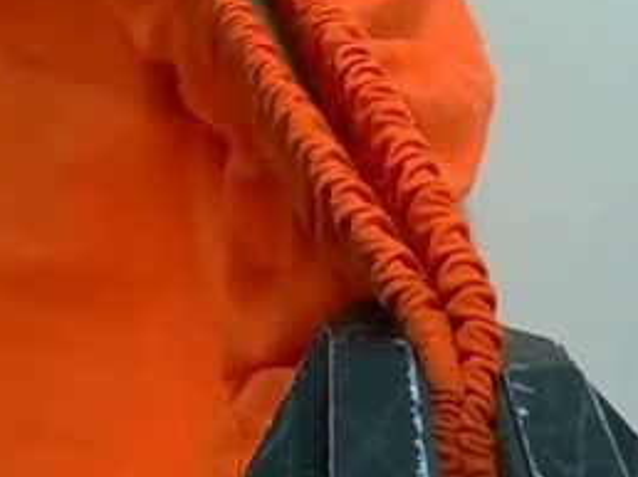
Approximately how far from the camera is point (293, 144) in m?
0.087

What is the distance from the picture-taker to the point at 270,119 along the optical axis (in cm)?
9.1

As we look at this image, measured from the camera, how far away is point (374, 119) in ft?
0.290

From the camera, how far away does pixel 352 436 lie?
0.066 m

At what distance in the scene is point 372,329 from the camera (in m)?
0.075

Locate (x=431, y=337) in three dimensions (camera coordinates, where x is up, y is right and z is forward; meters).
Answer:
(-0.008, 0.009, 0.074)

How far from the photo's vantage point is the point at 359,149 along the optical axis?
0.088m

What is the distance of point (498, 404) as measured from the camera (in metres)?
0.070

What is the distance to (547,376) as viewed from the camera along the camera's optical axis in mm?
72

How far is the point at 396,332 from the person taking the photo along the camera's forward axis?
0.075 meters
